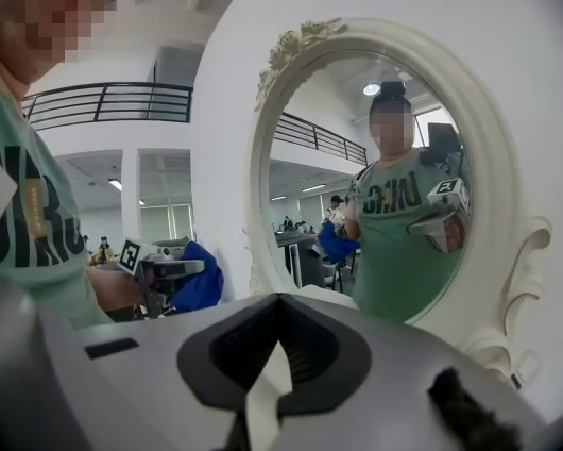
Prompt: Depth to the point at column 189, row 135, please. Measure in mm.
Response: 1997

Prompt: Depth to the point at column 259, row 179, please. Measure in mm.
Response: 454

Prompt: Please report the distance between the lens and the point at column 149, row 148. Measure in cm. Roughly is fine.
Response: 169

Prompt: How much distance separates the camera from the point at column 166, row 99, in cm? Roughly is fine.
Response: 192

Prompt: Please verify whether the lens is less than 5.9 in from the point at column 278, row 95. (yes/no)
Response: No

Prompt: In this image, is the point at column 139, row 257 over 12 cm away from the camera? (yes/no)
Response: Yes

